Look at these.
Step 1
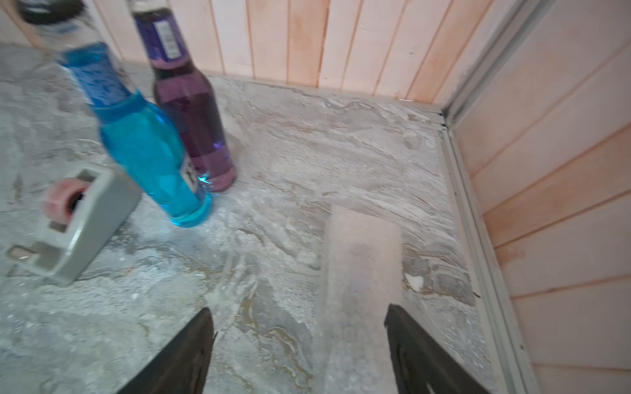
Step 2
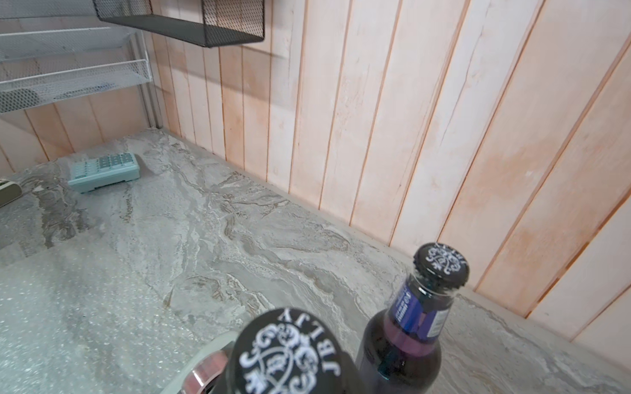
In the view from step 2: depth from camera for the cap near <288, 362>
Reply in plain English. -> The distance from the camera to the cap near <288, 362> is 0.064 meters.
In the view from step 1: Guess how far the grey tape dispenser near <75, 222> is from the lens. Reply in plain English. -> The range from the camera to the grey tape dispenser near <75, 222> is 0.233 meters.
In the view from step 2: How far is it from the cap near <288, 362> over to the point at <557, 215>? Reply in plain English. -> The distance from the cap near <288, 362> to the point at <557, 215> is 0.396 meters.
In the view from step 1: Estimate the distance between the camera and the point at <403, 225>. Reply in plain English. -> The camera's distance to the point at <403, 225> comes out to 0.297 meters.
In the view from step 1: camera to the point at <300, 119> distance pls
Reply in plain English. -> The distance from the camera to the point at <300, 119> is 0.394 meters.
